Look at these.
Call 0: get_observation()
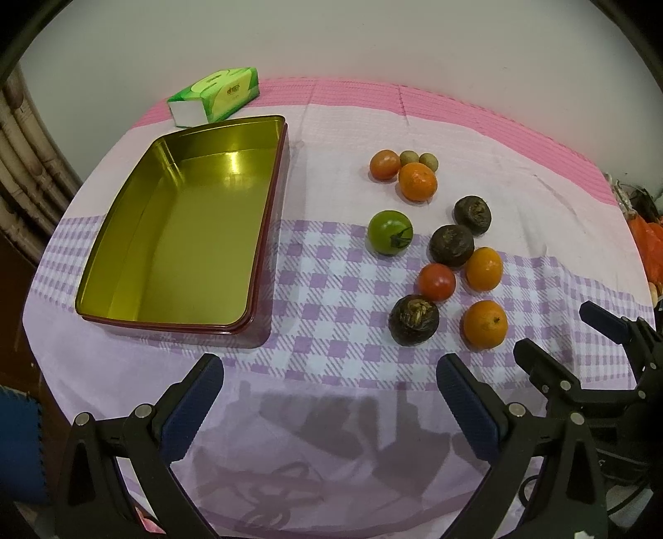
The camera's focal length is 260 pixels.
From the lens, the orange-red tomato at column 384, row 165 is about 24 cm away.
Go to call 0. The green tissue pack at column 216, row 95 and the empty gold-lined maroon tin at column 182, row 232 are 24 cm apart.
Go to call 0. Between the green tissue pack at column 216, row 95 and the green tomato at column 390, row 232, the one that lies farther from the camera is the green tissue pack.
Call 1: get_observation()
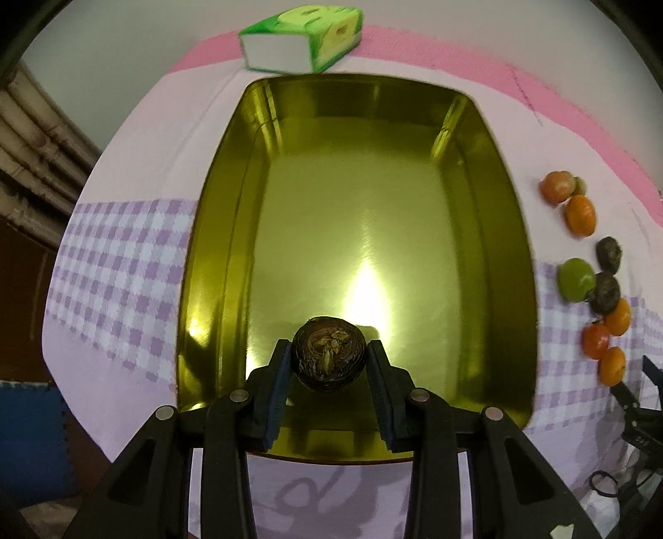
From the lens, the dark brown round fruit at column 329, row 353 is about 11 cm away.
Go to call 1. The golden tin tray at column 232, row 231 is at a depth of 16 cm.
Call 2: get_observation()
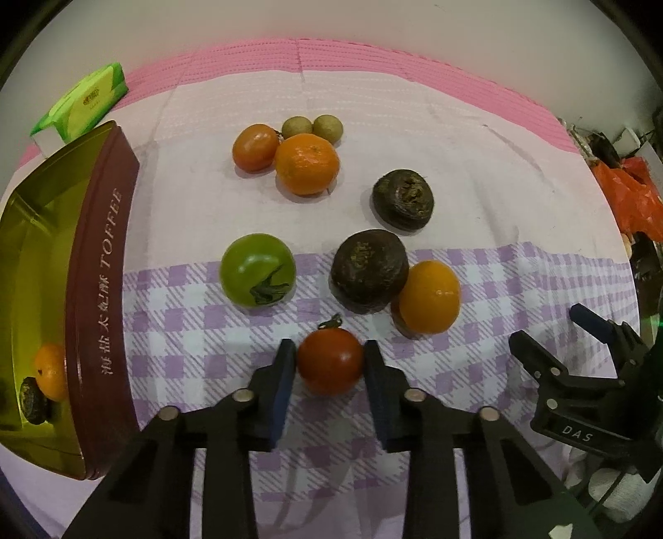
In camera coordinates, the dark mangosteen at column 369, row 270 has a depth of 12 cm.
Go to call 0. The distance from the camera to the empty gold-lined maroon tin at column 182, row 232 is 22 cm.
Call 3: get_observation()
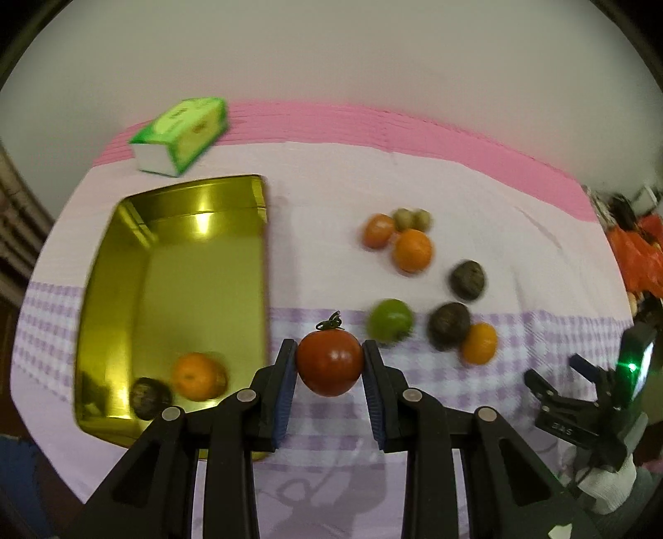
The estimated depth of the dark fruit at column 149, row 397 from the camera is 15 cm.
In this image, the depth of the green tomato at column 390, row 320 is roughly 19 cm.
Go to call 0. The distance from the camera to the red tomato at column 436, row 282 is 18 cm.
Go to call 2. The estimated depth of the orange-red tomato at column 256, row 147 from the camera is 14 cm.
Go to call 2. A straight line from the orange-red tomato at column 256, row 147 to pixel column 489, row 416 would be 18 cm long.
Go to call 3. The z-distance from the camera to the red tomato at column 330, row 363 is 10 cm.
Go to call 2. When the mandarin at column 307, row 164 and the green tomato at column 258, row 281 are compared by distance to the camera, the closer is the green tomato.
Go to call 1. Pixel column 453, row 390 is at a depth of 14 cm.
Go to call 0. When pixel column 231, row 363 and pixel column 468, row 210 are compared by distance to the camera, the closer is pixel column 231, row 363.
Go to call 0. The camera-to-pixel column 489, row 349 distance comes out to 18 cm.
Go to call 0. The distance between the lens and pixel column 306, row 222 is 23 cm.
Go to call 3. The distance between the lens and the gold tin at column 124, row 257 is 22 cm.
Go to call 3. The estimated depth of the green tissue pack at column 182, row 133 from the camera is 25 cm.
